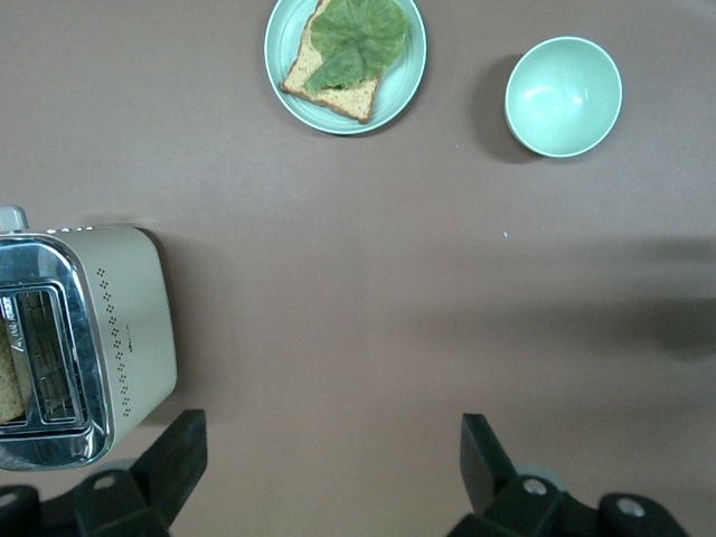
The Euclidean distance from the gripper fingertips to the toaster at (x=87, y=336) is 37.8 cm.
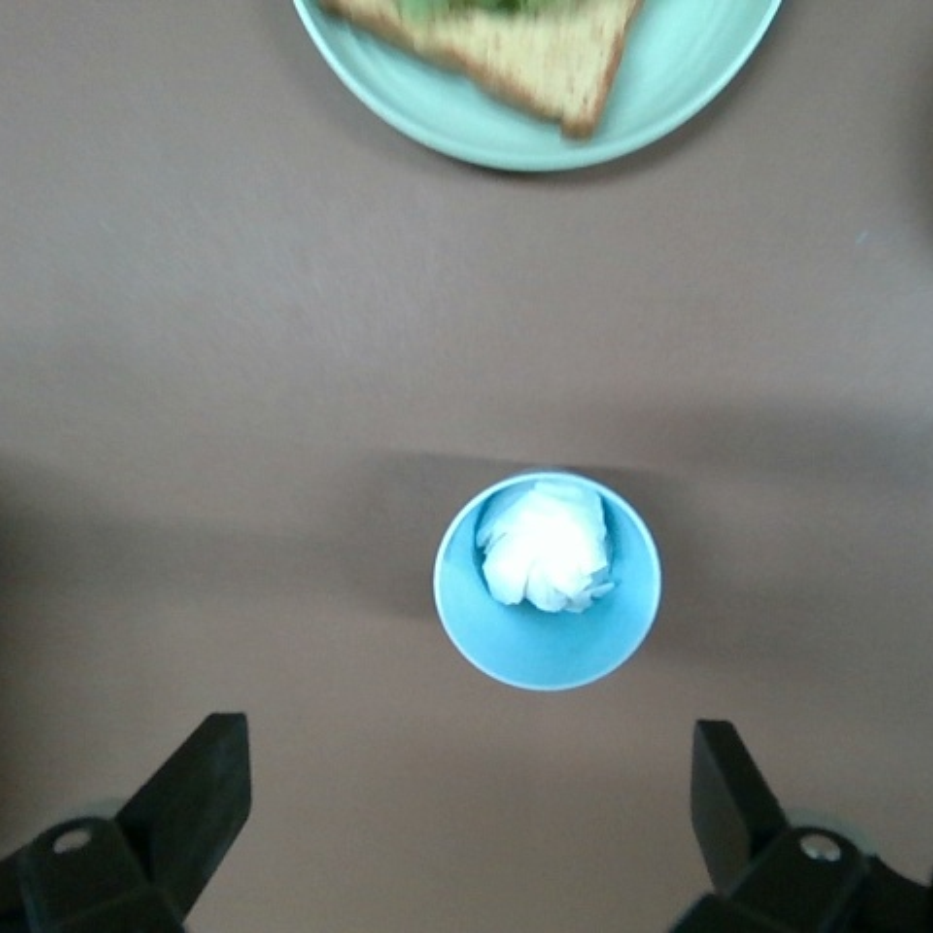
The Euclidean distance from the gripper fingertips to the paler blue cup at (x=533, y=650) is 12.7 cm.
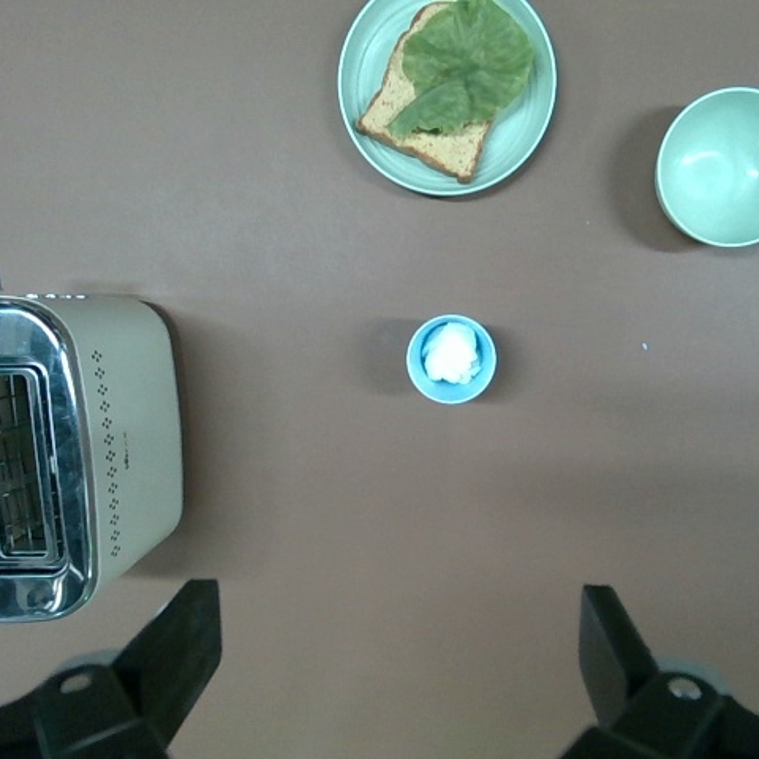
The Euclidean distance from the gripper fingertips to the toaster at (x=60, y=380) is 39.0 cm.
